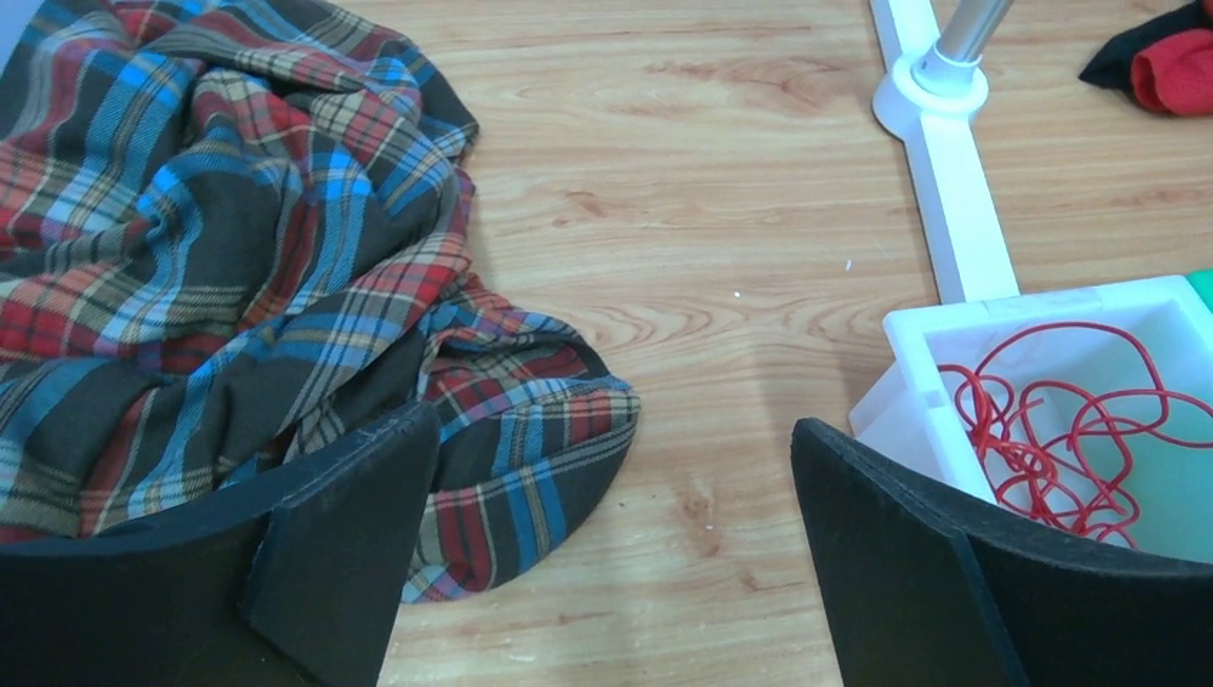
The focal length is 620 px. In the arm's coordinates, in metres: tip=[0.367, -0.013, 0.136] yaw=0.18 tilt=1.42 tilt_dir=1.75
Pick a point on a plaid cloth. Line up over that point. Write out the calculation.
Plaid cloth: pixel (246, 299)
Where the gripper would land: (617, 551)
Offset right in the image: about -0.144 m
Offset up in the image: about 0.074 m
Image right, in the arm's axes = (cos(yaw), sin(yaw)) = (cos(0.18), sin(0.18)) = (0.984, 0.179)
Image up, in the arm's axes = (-sin(yaw), cos(yaw)) = (-0.179, 0.984)
Move = offset right * image right + offset up * image up = -0.144 * (0.984, 0.179) + 0.074 * (-0.179, 0.984) = (-0.155, 0.047) m
New position = tip + move = (0.367, -0.013) + (-0.155, 0.047) = (0.212, 0.034) m
Length of the move = sqrt((-0.155)^2 + 0.047^2) = 0.162 m
Lined up before moving (within 0.02 m)? 0.162 >= 0.02, so no
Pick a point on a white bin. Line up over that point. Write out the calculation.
White bin: pixel (907, 422)
Where the gripper would land: (617, 551)
Offset right in the image: about 0.103 m
Offset up in the image: about 0.032 m
Image right, in the arm's axes = (cos(yaw), sin(yaw)) = (cos(0.18), sin(0.18)) = (0.984, 0.179)
Image up, in the arm's axes = (-sin(yaw), cos(yaw)) = (-0.179, 0.984)
Move = offset right * image right + offset up * image up = 0.103 * (0.984, 0.179) + 0.032 * (-0.179, 0.984) = (0.096, 0.050) m
New position = tip + move = (0.367, -0.013) + (0.096, 0.050) = (0.463, 0.037) m
Length of the move = sqrt(0.096^2 + 0.050^2) = 0.108 m
Lined up before moving (within 0.02 m)? 0.108 >= 0.02, so no
